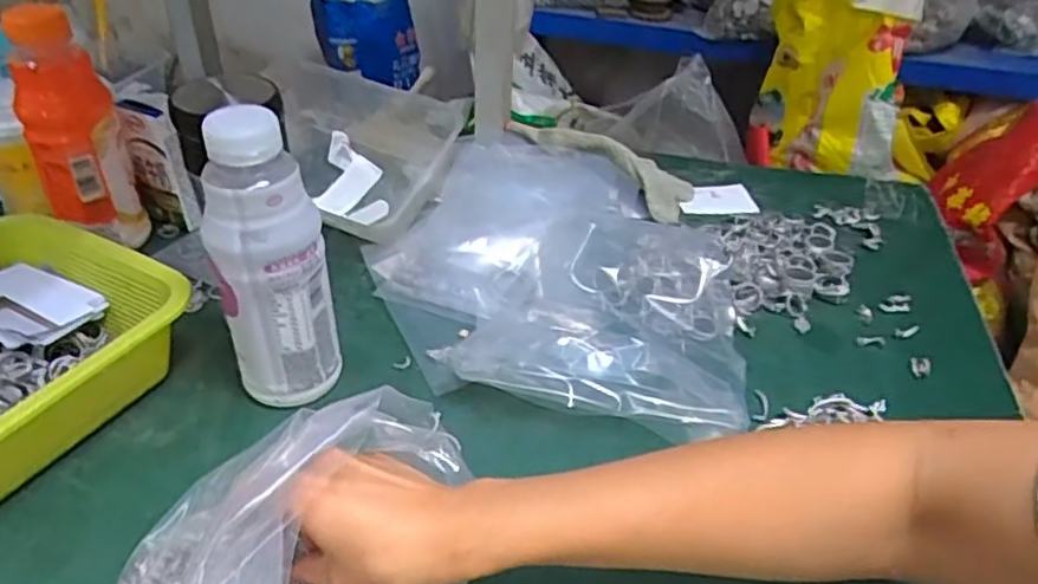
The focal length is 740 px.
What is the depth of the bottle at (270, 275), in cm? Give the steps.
Opposite edges: (224, 106), (310, 403)
Physical size ≈ 19.0 cm
Size in pixels = √((310 - 224)² + (403 - 106)²) = 309 px
Depth = focal length · physical size / size in pixels = 740 · 19.0 / 309 = 45.5 cm
